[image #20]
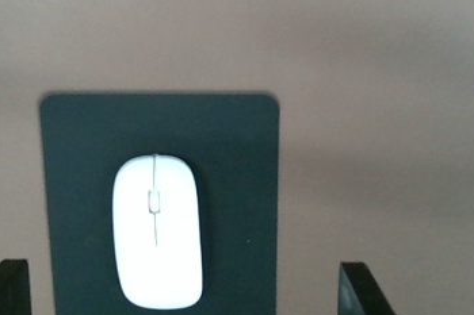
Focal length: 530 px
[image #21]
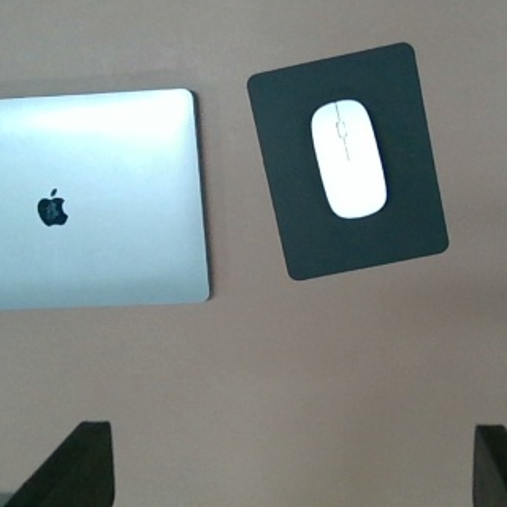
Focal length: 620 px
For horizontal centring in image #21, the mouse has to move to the left.
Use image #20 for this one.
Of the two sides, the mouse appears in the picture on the left.
